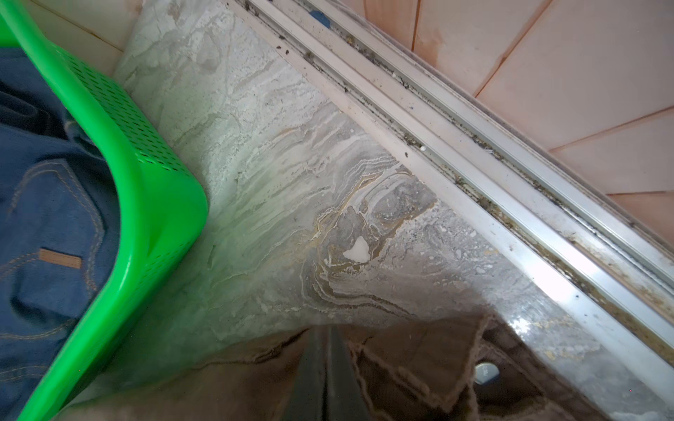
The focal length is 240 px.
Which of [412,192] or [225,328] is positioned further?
[225,328]

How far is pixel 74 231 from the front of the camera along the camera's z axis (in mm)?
187

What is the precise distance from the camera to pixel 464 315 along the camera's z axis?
6.60 inches

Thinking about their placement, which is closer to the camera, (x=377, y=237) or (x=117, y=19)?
(x=377, y=237)

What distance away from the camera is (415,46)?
0.674ft

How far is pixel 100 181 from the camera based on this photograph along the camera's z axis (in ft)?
0.63

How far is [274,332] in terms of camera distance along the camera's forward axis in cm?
21.6

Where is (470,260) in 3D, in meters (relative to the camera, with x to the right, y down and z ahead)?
(0.105, 0.036, 0.165)

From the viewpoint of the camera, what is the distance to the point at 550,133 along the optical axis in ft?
0.56

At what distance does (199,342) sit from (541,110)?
34.7cm

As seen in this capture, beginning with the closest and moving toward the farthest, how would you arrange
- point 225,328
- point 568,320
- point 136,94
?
point 568,320, point 225,328, point 136,94

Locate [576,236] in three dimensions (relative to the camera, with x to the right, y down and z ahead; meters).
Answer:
(0.199, 0.022, 0.184)

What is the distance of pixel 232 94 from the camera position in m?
0.22

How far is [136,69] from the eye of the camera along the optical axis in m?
0.25

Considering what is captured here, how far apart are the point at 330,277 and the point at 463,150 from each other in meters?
0.15

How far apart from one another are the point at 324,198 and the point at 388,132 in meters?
0.07

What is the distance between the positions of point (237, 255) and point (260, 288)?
3.7 cm

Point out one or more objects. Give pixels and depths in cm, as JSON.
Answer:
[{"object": "green basket", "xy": [157, 189], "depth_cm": 17.0}]
